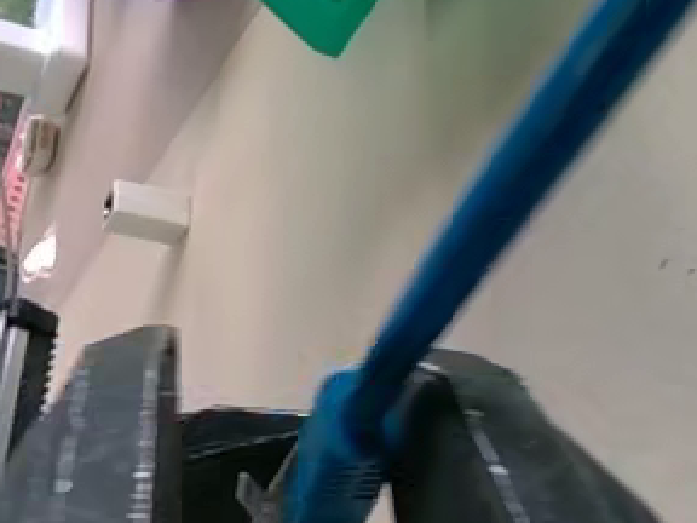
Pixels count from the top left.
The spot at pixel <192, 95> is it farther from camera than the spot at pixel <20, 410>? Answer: Yes
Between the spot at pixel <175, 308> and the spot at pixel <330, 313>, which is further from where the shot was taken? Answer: spot at pixel <175, 308>
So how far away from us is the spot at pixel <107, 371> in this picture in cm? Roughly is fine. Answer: 8
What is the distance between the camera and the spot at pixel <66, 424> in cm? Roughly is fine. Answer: 7
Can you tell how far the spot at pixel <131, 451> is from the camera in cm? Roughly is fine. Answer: 7
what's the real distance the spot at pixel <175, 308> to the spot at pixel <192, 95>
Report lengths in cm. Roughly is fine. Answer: 10
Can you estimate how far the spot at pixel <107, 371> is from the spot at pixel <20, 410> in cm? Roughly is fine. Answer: 12
